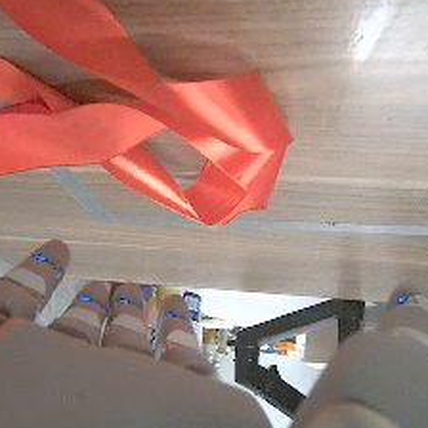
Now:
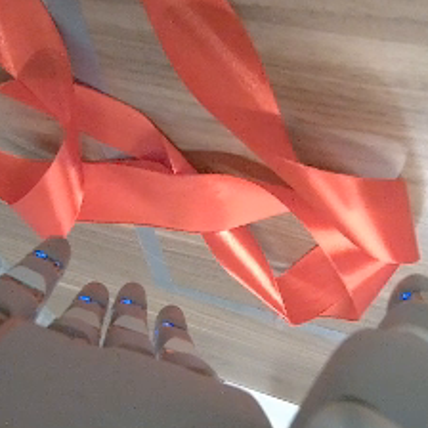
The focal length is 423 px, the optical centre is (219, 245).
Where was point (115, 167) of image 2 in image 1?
[0, 117]
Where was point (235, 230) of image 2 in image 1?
[128, 153]
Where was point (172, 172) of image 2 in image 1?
[52, 111]
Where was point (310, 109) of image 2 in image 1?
[152, 21]
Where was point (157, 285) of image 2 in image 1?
[95, 217]
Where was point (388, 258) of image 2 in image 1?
[269, 150]
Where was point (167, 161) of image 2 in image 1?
[43, 101]
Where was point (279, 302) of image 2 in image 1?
[191, 210]
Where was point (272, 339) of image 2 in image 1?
[214, 241]
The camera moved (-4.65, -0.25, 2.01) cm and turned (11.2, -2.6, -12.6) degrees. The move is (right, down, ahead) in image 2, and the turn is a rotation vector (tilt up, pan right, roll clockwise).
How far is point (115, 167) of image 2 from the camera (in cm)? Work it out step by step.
Match in image 1: (0, 117)
Lens distortion: small, but non-square pixels can throw off triangulation
Estimated depth ≈ 27.0 cm
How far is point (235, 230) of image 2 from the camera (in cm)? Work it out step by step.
Match in image 1: (128, 153)
Lens distortion: small, but non-square pixels can throw off triangulation
Estimated depth ≈ 25.1 cm
